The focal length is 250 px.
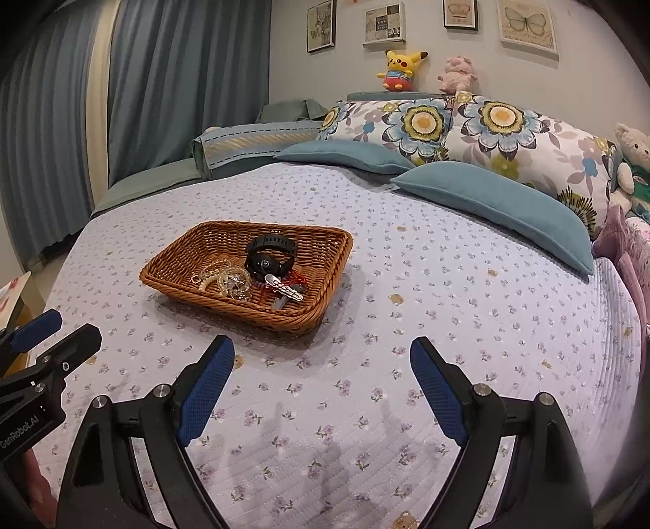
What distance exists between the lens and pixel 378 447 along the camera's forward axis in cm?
16.8

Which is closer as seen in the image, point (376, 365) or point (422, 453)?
point (422, 453)

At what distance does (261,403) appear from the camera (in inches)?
8.30

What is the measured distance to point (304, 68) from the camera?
1510 mm

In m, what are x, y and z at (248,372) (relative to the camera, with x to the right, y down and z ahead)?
(-0.080, 0.107, 0.241)

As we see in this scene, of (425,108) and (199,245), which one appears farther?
(425,108)

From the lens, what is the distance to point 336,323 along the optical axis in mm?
300

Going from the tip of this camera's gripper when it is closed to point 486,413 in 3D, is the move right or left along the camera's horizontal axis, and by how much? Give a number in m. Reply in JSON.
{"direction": "right", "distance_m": 0.052}

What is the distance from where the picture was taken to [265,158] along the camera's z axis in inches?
44.24

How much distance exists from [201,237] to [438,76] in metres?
1.210

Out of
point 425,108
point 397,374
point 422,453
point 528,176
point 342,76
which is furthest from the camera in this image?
point 342,76

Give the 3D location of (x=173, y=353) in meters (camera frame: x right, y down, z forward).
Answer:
(-0.180, 0.099, 0.250)

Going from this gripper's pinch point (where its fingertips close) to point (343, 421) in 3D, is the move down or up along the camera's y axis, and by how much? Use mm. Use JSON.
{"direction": "down", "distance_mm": 98}

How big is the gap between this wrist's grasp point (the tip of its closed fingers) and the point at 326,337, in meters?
0.160

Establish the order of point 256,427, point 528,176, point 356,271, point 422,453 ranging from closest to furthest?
point 422,453 < point 256,427 < point 356,271 < point 528,176

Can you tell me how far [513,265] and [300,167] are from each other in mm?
847

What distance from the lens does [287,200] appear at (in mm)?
734

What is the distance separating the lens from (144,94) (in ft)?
4.190

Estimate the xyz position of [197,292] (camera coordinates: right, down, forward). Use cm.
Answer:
(-14.6, 2.4, 26.1)

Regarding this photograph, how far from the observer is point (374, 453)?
0.536ft

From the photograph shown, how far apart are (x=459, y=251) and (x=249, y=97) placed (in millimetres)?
2403

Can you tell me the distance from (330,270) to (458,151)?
0.754 meters

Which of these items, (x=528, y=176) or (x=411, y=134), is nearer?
(x=528, y=176)

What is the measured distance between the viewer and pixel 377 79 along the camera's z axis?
1129 millimetres

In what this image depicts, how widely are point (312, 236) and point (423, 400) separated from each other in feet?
0.897

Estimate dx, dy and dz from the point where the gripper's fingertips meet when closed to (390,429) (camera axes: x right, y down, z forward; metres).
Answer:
(0.057, 0.102, 0.053)

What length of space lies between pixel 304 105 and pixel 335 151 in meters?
1.087
